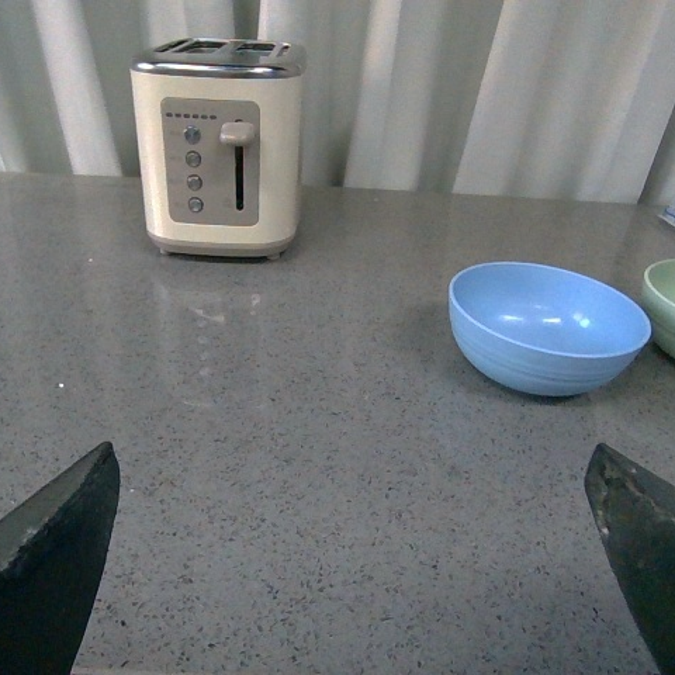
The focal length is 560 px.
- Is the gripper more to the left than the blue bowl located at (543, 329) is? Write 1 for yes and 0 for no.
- 1
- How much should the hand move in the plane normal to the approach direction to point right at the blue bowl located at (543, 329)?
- right: 186 mm and down: 139 mm
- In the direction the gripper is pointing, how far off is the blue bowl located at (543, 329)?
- 307 mm
